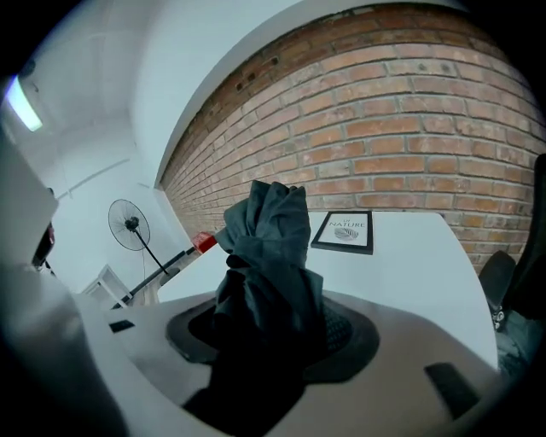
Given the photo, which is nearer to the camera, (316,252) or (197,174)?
(316,252)

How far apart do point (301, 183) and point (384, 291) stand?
428 mm

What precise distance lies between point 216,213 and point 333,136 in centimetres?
98.4

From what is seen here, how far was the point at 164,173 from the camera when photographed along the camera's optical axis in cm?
141.1

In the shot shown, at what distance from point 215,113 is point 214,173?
0.368 meters

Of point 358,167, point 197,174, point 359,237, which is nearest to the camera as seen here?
point 359,237

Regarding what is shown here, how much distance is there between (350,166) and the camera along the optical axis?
1.174ft

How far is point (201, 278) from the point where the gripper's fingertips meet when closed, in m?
0.345

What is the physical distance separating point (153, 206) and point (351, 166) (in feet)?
8.902

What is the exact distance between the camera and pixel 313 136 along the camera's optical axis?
14.74 inches

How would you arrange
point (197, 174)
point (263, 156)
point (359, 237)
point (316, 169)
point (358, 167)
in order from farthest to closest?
point (197, 174)
point (263, 156)
point (316, 169)
point (358, 167)
point (359, 237)

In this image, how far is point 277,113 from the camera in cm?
39.2

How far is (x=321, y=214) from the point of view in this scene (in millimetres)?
471

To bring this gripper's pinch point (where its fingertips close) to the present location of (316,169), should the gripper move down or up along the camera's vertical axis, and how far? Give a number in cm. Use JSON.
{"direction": "up", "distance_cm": 23.9}

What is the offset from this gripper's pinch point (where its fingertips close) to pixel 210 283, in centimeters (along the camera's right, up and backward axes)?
(-16.7, -12.1, -21.4)

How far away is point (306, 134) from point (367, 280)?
451 millimetres

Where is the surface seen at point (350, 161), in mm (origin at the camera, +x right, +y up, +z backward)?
(245, 190, -350)

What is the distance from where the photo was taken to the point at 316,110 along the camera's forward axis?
1.061ft

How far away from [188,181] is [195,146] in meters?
0.422

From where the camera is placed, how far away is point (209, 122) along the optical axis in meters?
0.584

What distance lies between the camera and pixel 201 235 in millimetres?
1356

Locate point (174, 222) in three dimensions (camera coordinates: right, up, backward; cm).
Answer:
(-179.9, -1.0, -203.9)

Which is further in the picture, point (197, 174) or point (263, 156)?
point (197, 174)

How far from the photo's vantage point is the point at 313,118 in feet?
1.123

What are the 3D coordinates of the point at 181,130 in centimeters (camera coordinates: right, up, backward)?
(-59.1, 59.5, -62.8)

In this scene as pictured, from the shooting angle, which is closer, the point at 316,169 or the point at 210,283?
the point at 210,283

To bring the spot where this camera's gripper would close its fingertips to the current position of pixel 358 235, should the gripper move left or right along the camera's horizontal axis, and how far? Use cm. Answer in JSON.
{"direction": "right", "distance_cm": 22.5}
